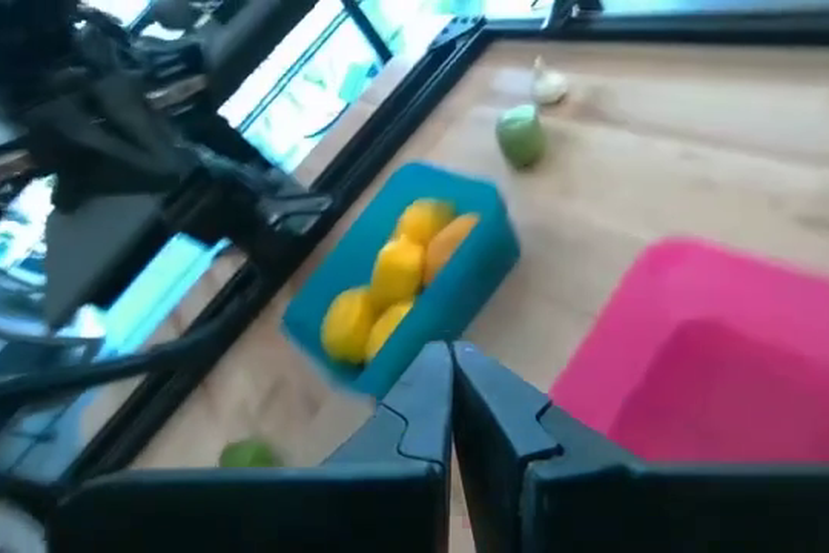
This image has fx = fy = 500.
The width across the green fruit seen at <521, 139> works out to 38 mm.
